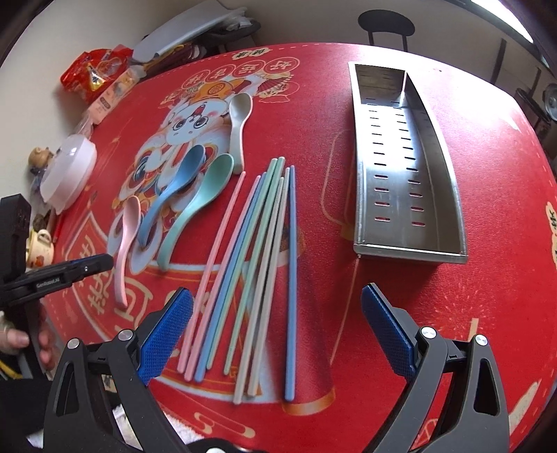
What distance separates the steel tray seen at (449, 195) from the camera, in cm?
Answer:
13.9 cm, roughly.
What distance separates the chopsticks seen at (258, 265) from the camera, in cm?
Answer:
About 19.3 cm.
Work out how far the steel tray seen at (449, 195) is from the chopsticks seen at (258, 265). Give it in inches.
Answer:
Somewhere around 7.3 in.
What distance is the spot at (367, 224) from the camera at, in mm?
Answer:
The spot at (367, 224) sits about 181 mm away.
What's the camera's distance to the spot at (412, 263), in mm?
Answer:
Maybe 159 mm.
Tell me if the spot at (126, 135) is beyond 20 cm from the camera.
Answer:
yes
